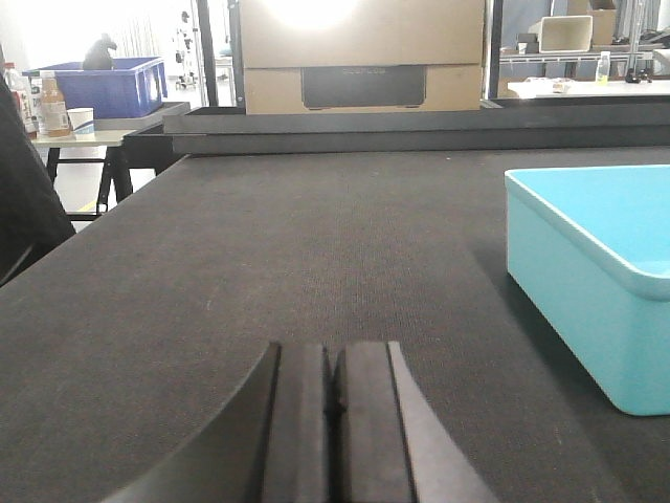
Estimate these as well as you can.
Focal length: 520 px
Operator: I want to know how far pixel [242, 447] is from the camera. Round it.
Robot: 0.07 m.
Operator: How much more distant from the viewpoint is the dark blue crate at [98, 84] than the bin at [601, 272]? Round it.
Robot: 1.26 m.
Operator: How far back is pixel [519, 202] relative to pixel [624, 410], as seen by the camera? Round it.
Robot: 0.13 m.
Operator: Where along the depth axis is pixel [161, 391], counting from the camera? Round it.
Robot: 0.35 m.
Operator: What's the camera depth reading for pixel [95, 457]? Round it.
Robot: 0.30 m.
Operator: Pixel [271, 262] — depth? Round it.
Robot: 0.55 m.
